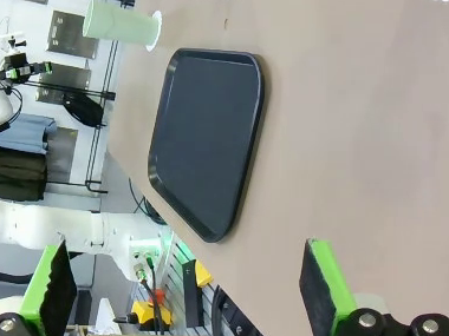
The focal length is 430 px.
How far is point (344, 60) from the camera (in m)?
0.398
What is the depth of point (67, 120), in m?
4.373
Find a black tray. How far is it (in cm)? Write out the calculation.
Location: (212, 98)
Endpoints: (186, 221), (222, 51)
Size in the image = sqrt((222 - 186)^2 + (221 - 51)^2) = 174 px
Physical size ≈ 26.4 cm
Depth = focal length * physical size / size in the image = 430 * 26.4 / 174 = 65.2 cm
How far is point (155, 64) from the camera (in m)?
0.924
